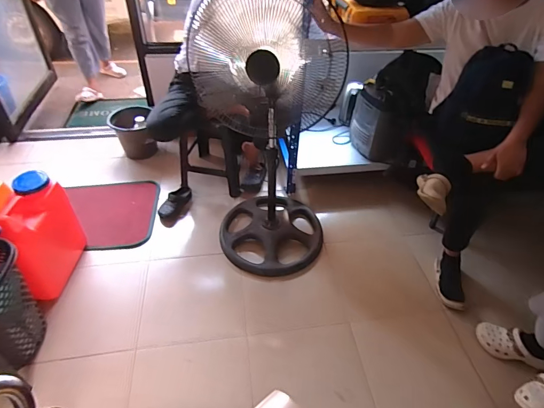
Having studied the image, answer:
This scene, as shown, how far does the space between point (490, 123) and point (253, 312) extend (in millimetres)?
1124

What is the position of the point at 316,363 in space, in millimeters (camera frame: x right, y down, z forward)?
(165, 579, 1369)

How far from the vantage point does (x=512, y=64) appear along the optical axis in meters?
1.204

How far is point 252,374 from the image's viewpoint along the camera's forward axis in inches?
53.29

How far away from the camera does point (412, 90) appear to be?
65.77 inches

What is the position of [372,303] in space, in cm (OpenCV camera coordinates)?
(40.9, 39.8, 148.6)

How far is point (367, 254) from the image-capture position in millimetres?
1678

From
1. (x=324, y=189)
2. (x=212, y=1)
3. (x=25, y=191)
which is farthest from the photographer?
(x=324, y=189)

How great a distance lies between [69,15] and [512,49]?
8.111ft

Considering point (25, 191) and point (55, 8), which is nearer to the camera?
point (25, 191)

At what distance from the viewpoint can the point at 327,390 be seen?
129.7 centimetres

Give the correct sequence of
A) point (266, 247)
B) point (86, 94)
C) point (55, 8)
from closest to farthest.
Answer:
1. point (266, 247)
2. point (55, 8)
3. point (86, 94)

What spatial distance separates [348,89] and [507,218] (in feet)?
4.020

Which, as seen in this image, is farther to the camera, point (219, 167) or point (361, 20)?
point (219, 167)

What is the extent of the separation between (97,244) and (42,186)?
40.8 cm

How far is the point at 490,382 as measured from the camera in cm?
126.3

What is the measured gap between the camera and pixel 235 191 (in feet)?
6.350

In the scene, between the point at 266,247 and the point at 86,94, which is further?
the point at 86,94

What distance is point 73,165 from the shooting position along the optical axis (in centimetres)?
216.4

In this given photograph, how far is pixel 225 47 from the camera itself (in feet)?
3.367

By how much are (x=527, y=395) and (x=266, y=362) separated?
31.98 inches

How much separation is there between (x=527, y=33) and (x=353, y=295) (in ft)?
3.880

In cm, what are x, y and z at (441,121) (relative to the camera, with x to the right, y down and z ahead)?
(65.5, -32.0, 137.1)
